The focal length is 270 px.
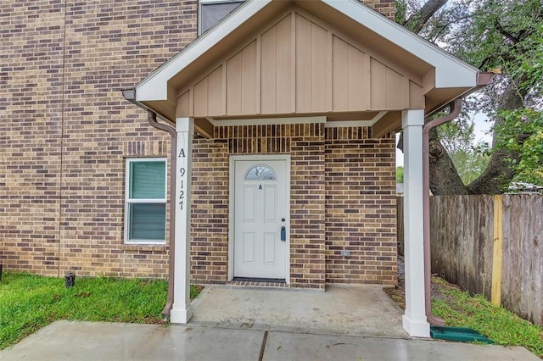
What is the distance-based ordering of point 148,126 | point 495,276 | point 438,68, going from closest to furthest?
point 438,68 < point 495,276 < point 148,126

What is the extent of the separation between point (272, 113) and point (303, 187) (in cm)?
185

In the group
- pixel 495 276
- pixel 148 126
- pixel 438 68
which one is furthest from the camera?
pixel 148 126

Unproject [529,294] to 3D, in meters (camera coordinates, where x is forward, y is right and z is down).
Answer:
(3.56, 3.40, 1.51)

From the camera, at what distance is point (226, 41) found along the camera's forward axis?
3338 millimetres

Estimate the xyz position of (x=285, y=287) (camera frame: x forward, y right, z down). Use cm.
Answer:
(475, 25, 189)

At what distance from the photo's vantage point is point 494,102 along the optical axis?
8.20m

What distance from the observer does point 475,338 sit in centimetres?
316

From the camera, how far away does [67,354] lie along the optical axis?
116 inches

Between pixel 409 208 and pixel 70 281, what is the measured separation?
5.59 meters

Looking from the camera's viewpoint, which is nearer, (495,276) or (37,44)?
(495,276)

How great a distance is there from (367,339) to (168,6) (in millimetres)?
6417

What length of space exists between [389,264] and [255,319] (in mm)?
2608

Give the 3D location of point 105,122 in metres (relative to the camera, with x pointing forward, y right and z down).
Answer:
(5.27, -3.24, -1.14)

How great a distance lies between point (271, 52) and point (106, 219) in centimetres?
437

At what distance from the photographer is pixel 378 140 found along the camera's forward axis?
4.88m

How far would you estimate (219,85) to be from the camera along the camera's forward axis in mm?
3508

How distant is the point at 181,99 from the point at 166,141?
1.74 metres

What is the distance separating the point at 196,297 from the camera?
4355 mm

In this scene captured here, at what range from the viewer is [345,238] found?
4.94 metres

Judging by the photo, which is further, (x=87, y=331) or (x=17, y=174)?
(x=17, y=174)

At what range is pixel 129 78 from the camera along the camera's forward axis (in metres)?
5.26

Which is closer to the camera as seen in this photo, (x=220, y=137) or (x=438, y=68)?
(x=438, y=68)
